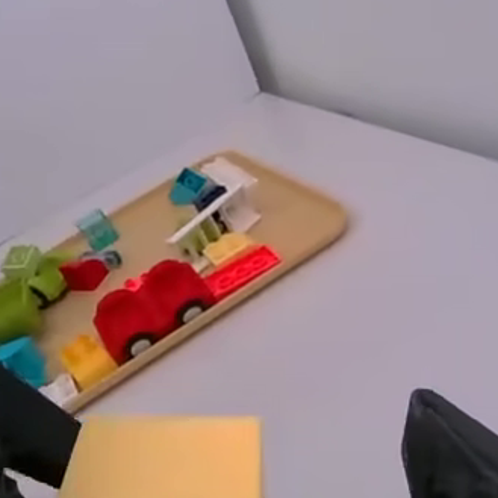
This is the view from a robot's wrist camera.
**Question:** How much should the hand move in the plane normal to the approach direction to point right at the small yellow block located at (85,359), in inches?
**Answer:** 3.6in left; 9.6in down.

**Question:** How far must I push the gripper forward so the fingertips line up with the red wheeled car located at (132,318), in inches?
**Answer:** Around 12.8in.

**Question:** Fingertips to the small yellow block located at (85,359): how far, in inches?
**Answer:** Around 15.7in.

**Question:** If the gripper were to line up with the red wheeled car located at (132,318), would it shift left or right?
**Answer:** Left.

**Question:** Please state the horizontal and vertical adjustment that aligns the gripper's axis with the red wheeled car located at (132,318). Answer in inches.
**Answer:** 2.2in left; 8.6in down.

